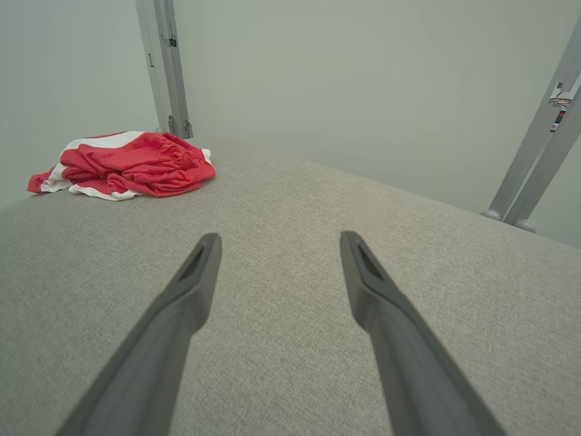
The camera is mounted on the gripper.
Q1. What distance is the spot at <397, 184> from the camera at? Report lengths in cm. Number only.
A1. 76

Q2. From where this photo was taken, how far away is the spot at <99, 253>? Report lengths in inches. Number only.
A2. 12

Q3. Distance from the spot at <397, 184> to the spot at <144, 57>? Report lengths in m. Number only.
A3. 0.80

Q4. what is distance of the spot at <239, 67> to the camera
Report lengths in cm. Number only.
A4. 85

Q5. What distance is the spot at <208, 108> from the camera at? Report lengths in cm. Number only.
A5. 99

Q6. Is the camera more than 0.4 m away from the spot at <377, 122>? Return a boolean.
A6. True

